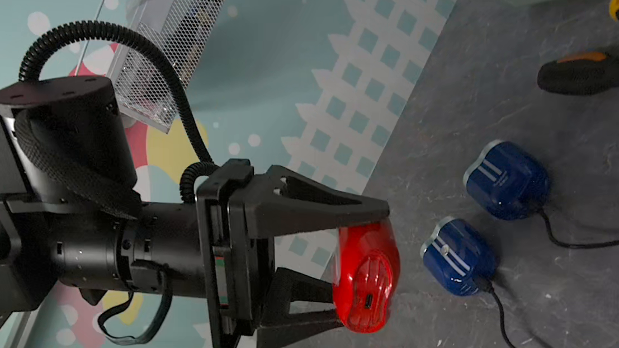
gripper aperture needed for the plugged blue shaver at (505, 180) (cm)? 6.7 cm
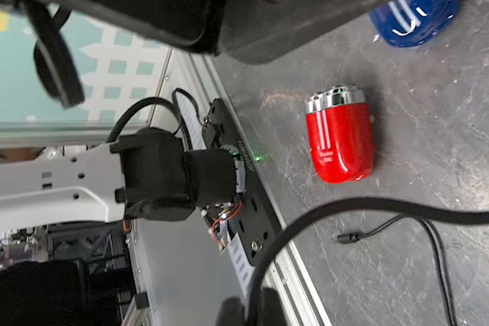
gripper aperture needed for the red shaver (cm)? 4.9 cm
